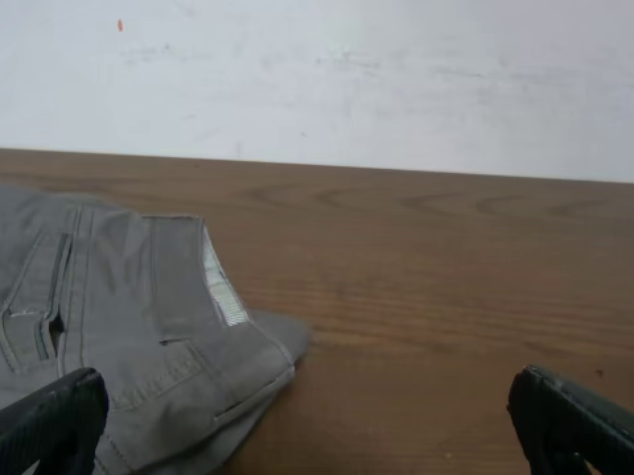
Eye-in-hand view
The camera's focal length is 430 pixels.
From where the camera stands, is pixel column 8, row 387 or pixel column 266, row 90 closer?
Answer:
Pixel column 8, row 387 is in front.
Please report the distance between the lens and pixel column 420, row 157. Give it in centimeters. Round it.
Answer:
Around 63 centimeters.
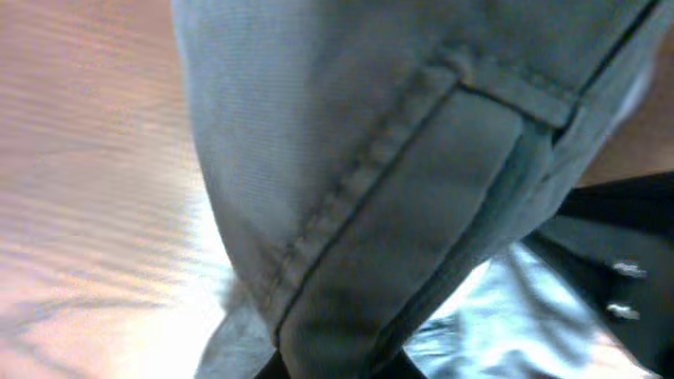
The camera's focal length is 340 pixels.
From where the camera stands, is pixel column 159, row 215 or pixel column 651, row 331 closer?
Answer:
Pixel column 651, row 331 is in front.
Please report the distance between the lens and pixel column 51, row 206. Give it in centimeters. Round it.
Answer:
Around 18 centimeters.
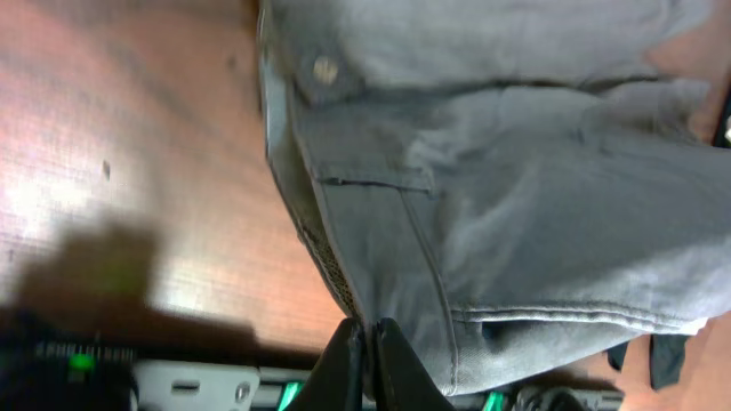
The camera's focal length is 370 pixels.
From where the camera stands, is pixel column 186, row 276 or pixel column 55, row 258 closer?
Answer:
Pixel column 55, row 258 is in front.
Please report the distance between the lens and pixel column 93, row 39. Give it in centimeters. Round it.
Answer:
Around 19 centimeters.
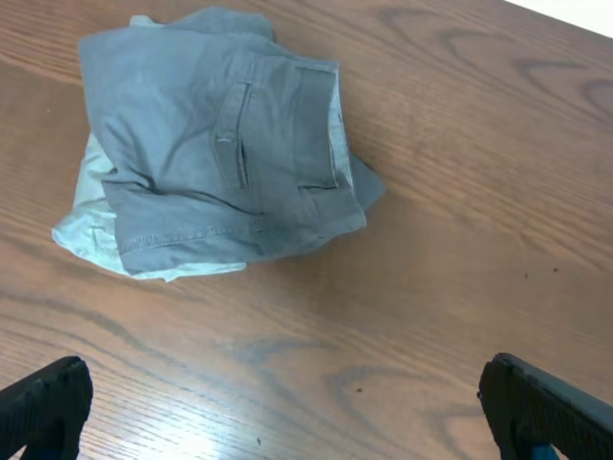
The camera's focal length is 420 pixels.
From where the camera stands, is pixel column 521, row 189 or pixel column 259, row 360 closer?
Answer:
Pixel column 259, row 360 is in front.
Please report the distance between the lens and pixel column 393, row 435. Give it in centimeters. Round it.
Answer:
Around 42 centimeters.
